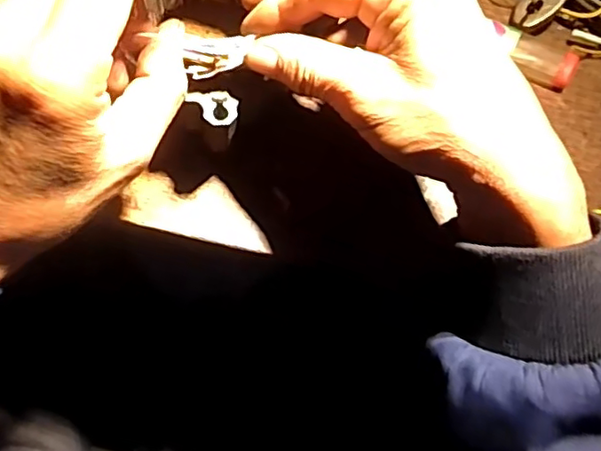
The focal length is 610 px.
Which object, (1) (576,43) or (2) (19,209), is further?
(1) (576,43)

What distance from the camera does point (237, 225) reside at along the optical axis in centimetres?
32.9

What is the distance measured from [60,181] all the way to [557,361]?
0.20 metres

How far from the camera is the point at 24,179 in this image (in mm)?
209

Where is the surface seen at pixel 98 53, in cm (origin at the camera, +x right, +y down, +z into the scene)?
(-6.9, -5.8, 19.6)

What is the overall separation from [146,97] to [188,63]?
0.04 metres

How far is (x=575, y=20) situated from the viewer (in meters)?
0.38

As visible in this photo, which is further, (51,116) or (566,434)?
(566,434)

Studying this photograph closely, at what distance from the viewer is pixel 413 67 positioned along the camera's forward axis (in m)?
0.23

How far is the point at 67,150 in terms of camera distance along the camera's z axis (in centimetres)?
20.7

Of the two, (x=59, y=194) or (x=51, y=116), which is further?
(x=59, y=194)

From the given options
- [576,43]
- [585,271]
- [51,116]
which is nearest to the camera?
[51,116]

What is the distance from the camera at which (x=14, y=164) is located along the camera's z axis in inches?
8.01

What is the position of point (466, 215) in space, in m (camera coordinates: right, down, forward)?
(0.069, -0.006, 0.268)

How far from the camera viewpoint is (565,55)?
0.37m

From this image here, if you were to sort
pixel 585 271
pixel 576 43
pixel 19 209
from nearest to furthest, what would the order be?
pixel 19 209 → pixel 585 271 → pixel 576 43

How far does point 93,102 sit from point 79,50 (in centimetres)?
1.8

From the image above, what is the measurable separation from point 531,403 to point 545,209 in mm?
72

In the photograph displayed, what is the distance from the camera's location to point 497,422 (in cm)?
25.4

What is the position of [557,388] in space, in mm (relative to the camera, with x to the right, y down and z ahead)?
(92, 58, 241)

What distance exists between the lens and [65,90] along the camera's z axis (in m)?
0.19

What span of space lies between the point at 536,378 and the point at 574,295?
34 mm

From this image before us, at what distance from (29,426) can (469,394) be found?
43.9cm
